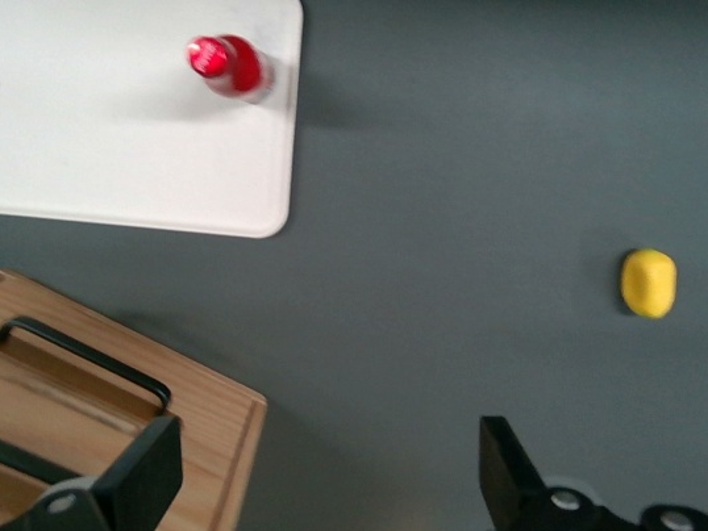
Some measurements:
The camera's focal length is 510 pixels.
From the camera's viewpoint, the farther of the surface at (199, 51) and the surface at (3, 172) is the surface at (3, 172).
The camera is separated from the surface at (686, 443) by 674 mm.
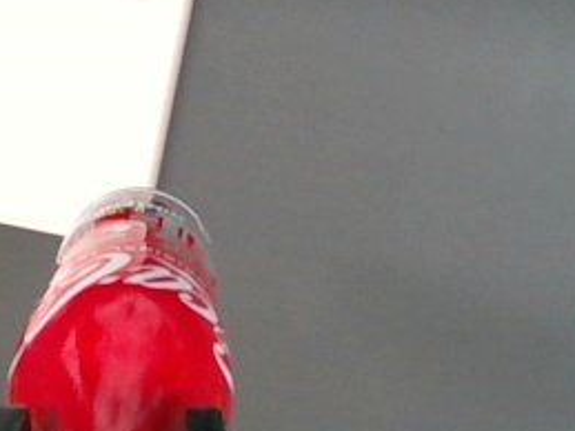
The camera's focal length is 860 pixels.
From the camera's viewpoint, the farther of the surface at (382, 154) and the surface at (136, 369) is the surface at (382, 154).
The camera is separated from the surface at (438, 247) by 642 mm.
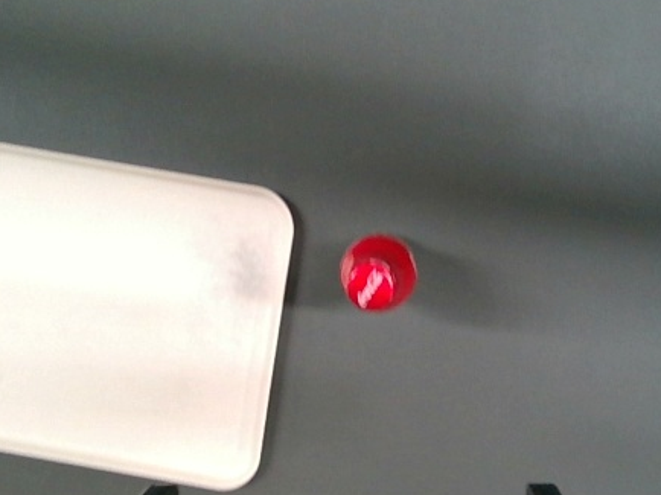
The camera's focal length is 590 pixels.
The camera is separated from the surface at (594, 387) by 484 mm.
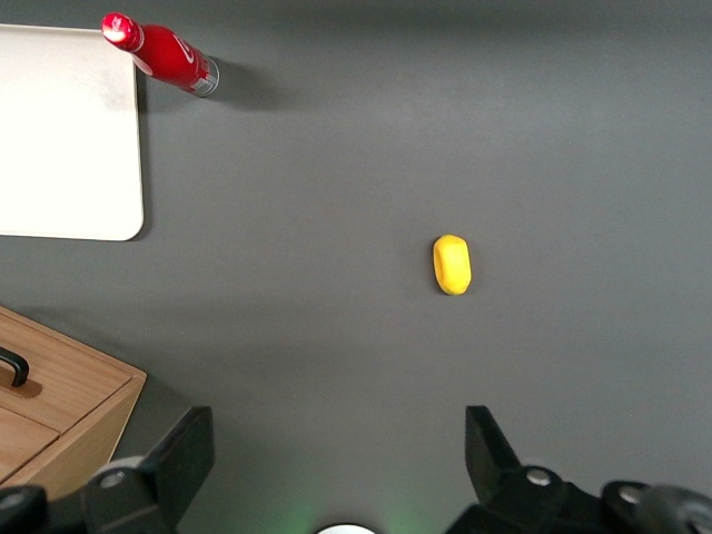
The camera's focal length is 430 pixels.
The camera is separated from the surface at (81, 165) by 572 mm.
